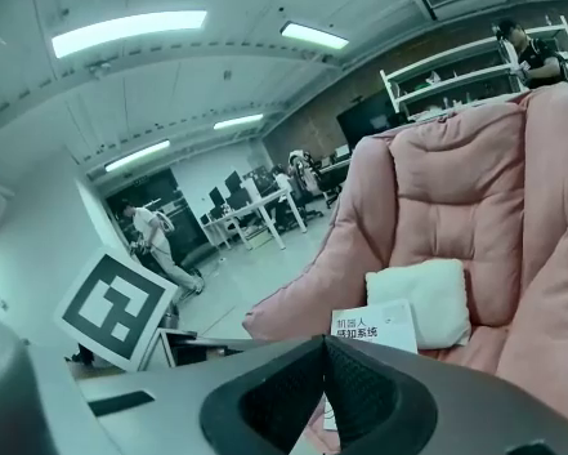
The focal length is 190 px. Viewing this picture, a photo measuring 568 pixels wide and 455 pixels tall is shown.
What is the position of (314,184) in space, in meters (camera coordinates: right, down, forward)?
(0.518, -0.742, 3.331)

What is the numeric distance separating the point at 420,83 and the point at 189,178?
17.554 feet

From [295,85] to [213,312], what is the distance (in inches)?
179.95

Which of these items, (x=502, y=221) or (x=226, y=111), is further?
(x=226, y=111)

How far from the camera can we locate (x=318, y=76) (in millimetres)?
3735

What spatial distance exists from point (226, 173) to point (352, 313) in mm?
5438

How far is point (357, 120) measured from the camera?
3273 millimetres

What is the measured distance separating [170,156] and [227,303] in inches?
159.71

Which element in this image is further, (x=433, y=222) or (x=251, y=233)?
(x=251, y=233)

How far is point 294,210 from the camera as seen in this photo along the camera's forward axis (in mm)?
2932

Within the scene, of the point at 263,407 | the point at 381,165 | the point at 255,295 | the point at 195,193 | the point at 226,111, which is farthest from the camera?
the point at 195,193

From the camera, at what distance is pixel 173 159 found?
4450mm

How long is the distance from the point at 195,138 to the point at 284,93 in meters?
2.227

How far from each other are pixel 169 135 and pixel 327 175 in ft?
10.759

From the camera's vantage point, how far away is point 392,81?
8.318 ft

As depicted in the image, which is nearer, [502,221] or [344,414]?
[344,414]

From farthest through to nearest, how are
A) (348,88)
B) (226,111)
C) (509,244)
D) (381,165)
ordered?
1. (226,111)
2. (348,88)
3. (381,165)
4. (509,244)

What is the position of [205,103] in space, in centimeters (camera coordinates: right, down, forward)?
(-152.4, -227.4, 335.2)

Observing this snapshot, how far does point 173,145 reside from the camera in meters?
4.073

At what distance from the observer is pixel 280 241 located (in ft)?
9.080

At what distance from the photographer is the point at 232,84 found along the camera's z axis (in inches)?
122.09

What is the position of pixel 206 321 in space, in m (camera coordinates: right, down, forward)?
(-0.795, 0.904, 1.805)

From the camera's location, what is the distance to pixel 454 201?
1.182 ft
